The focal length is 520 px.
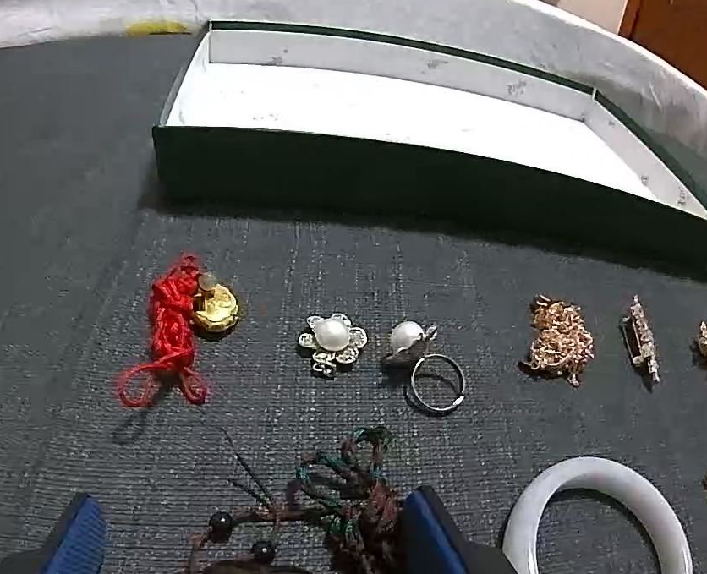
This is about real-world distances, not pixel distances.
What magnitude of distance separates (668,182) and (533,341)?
23.9 centimetres

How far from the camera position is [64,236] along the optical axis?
0.614ft

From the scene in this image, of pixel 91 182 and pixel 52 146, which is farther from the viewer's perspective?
pixel 52 146

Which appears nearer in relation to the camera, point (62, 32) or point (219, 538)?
point (219, 538)

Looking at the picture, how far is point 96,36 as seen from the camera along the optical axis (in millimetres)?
518

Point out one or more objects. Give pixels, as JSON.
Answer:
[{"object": "red-cord charm", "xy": [176, 331]}, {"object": "ring", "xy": [435, 381]}]

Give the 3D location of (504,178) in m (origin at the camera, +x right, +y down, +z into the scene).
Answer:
(0.068, -0.049, 0.222)

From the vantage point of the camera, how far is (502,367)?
6.95 inches

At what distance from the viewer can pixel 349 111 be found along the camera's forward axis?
1.049 ft

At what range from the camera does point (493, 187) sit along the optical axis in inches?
8.88

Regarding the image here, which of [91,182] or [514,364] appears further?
[91,182]

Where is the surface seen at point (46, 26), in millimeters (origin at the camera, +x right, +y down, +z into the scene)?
(-352, -343, 504)

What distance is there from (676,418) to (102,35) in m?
0.647

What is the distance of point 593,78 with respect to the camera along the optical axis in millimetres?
619

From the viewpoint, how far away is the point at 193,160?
201mm

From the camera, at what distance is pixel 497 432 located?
15.4cm

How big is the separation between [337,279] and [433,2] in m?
0.519

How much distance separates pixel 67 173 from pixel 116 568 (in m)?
0.197
